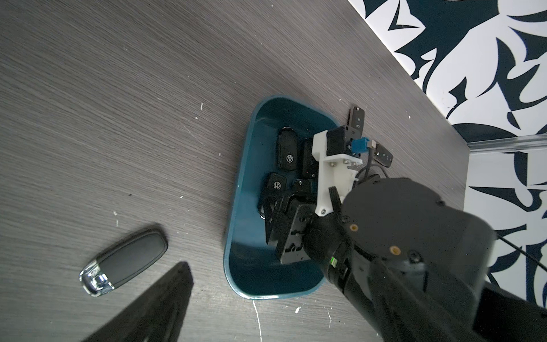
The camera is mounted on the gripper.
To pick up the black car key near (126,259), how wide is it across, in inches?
1.5

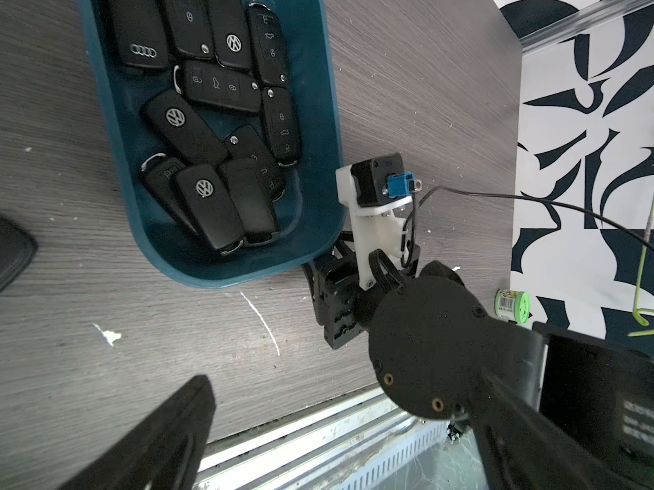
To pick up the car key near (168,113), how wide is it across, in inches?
1.2

